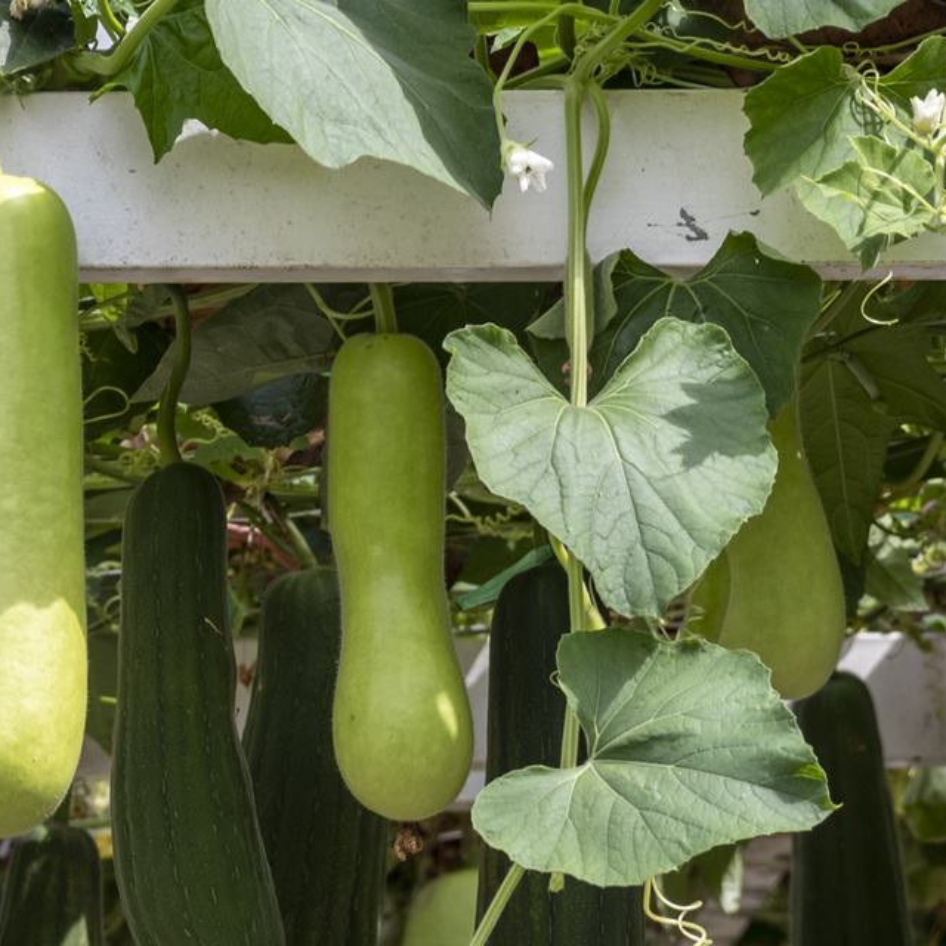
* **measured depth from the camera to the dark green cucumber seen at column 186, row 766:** 2.09m
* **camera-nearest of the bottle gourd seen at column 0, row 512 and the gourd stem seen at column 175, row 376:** the bottle gourd
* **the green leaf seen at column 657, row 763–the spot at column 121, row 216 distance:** 0.44m
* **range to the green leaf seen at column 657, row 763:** 1.71m
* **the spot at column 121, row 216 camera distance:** 1.91m
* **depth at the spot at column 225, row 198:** 1.91m
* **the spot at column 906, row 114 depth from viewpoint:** 1.91m
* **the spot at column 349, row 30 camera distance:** 1.82m
